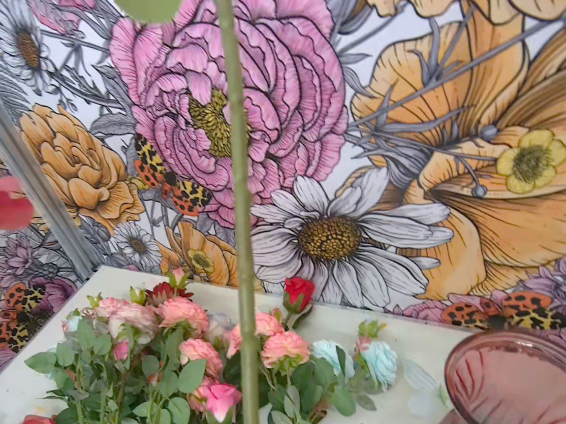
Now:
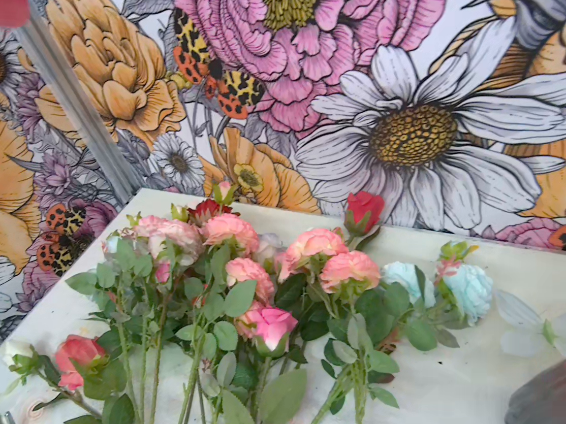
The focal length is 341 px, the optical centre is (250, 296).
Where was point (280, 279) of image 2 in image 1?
[228, 354]
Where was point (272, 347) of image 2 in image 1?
[221, 419]
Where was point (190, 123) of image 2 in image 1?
[148, 215]
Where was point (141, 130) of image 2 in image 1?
[103, 218]
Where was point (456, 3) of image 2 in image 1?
[347, 155]
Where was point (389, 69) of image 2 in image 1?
[306, 191]
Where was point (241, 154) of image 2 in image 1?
[193, 242]
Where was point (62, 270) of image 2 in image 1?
[18, 346]
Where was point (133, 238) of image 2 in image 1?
[94, 318]
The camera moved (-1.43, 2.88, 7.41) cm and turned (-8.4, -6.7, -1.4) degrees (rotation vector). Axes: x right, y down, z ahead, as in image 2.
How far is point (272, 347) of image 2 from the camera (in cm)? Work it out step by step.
In image 1: (221, 419)
Lens distortion: small, but non-square pixels can throw off triangulation
Depth ≈ 39.6 cm
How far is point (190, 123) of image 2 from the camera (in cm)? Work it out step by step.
In image 1: (148, 215)
Lens distortion: small, but non-square pixels can throw off triangulation
Depth ≈ 60.4 cm
